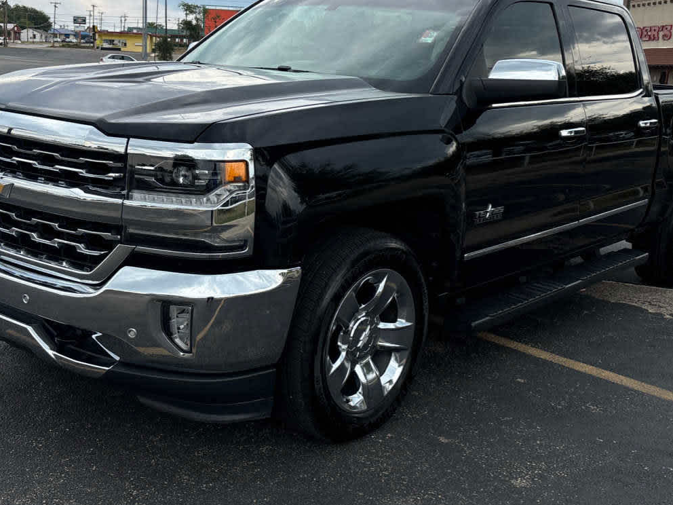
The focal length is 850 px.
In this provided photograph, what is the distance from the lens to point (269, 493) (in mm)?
3266

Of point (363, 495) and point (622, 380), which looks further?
point (622, 380)

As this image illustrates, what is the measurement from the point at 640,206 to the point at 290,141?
344cm

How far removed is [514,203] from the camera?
14.1ft

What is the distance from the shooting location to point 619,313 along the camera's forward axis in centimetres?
599

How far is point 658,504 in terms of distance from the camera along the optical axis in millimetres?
3464

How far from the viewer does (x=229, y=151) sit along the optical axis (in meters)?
2.89

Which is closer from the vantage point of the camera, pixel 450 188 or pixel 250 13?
pixel 450 188

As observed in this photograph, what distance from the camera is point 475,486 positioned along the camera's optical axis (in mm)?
3452

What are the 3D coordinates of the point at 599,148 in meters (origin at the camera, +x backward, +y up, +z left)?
(-4.96, 0.60, -1.53)

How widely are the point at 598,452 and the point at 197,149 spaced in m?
2.28

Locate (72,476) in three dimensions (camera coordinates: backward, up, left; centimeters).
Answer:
(-327, -85, 101)

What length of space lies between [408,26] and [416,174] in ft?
3.51

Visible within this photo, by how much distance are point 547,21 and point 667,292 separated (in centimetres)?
281

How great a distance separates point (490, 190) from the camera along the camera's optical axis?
411cm

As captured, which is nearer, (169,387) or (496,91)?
(169,387)

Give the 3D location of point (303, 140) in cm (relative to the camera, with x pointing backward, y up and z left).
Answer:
(-314, 41, 12)

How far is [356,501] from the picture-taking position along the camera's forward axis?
3263mm

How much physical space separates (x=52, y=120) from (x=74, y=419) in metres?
1.36

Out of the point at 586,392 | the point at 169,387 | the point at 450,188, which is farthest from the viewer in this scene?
the point at 586,392

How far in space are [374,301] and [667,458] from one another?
1547 millimetres

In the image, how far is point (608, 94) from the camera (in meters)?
5.18

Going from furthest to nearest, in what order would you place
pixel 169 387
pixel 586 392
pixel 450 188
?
pixel 586 392
pixel 450 188
pixel 169 387
